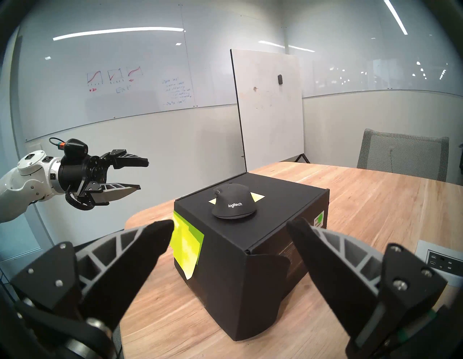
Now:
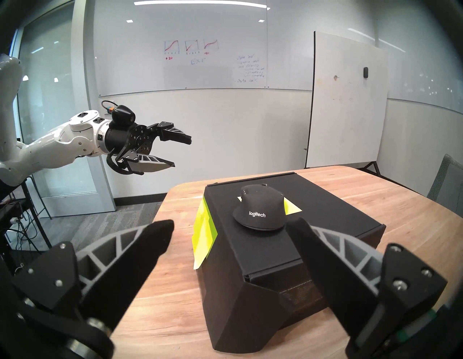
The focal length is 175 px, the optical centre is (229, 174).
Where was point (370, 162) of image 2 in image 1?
[299, 155]
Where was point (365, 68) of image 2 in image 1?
[279, 75]
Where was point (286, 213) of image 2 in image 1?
[255, 200]
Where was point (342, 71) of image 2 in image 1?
[260, 81]
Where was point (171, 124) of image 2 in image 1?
[124, 151]
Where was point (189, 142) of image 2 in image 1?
[146, 164]
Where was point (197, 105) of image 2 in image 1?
[129, 132]
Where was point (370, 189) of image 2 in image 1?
[307, 174]
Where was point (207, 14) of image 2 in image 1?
[127, 42]
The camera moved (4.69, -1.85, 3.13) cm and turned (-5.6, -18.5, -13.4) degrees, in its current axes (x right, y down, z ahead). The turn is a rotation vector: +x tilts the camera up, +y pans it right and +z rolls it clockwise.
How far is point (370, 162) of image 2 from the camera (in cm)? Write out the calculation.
In image 1: (299, 155)
Lens distortion: too large to triangulate
Depth by eye: about 227.5 cm
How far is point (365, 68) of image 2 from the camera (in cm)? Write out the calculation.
In image 1: (279, 75)
Lens distortion: too large to triangulate
Depth by eye: about 170.0 cm
